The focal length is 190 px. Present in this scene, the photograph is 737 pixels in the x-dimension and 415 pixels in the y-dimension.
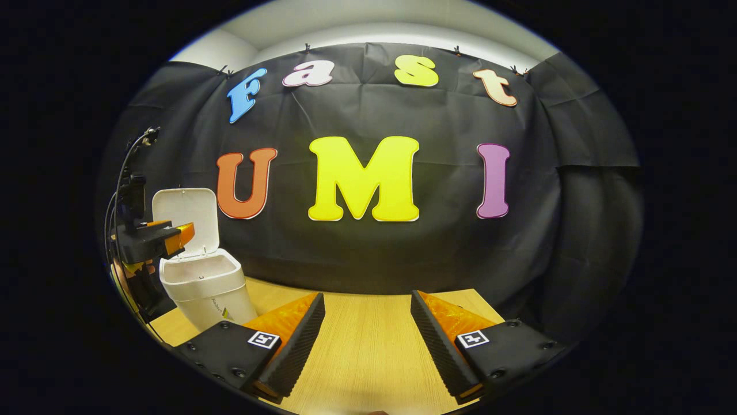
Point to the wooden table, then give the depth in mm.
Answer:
(369, 346), 381 mm

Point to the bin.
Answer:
(202, 287)

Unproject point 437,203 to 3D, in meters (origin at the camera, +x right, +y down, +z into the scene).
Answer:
(0.222, -0.036, 0.585)

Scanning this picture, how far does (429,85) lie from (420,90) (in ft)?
0.211

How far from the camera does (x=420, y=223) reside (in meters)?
0.595

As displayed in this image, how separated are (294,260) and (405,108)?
0.765m

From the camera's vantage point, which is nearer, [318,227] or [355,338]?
[355,338]

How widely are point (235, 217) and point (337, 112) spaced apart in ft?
2.062

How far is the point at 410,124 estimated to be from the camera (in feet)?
1.874

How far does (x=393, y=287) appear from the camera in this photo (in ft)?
2.182

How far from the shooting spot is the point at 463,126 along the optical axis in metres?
0.561

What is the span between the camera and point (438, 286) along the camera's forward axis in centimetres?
66.0

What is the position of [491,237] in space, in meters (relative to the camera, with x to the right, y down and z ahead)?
(0.466, 0.105, 0.599)

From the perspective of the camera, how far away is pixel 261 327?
0.077 metres

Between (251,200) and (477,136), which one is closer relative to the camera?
(477,136)

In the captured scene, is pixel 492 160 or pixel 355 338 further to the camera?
pixel 492 160

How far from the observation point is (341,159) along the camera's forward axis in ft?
1.923

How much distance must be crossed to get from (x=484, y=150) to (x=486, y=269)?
543mm

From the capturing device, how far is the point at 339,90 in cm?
57.9
